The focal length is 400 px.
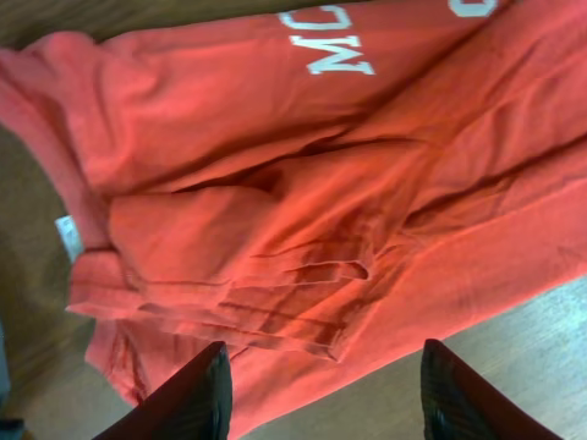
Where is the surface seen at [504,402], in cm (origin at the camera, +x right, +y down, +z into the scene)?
(3.5, 3.0, 6.2)

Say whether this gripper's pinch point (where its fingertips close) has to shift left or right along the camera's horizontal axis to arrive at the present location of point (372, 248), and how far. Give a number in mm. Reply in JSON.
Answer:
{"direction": "right", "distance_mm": 45}

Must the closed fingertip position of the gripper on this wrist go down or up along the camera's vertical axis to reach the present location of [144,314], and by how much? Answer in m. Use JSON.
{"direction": "down", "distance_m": 0.029}

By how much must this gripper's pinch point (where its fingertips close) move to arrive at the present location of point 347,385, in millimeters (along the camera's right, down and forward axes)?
(34, 92, 203)

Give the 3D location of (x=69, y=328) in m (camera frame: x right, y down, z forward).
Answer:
(-0.152, 0.074, 0.284)

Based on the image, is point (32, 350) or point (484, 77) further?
point (32, 350)

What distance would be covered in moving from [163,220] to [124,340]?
0.093m

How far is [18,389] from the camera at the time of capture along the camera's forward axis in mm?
290

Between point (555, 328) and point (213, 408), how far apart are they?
31.2 centimetres

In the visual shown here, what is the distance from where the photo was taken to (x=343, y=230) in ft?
0.867

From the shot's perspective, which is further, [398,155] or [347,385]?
[347,385]

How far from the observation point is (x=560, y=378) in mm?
303

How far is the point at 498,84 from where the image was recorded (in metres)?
0.257

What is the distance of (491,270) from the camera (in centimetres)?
27.9

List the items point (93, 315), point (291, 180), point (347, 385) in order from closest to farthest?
point (291, 180) → point (93, 315) → point (347, 385)

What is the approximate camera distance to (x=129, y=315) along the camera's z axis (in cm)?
27.3

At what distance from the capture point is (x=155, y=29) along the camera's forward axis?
0.815 ft

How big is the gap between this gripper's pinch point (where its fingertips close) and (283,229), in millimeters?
168

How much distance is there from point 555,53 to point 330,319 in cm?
24.0

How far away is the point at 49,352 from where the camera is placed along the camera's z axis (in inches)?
11.27

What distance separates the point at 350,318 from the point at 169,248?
0.414 feet

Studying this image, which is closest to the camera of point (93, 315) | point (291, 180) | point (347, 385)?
point (291, 180)

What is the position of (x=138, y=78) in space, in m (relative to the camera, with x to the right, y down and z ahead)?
(-0.094, -0.087, 0.252)

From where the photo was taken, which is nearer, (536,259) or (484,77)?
(484,77)

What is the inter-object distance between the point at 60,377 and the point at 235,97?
228mm

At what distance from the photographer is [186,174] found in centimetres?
26.0

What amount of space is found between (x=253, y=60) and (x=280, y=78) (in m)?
0.020
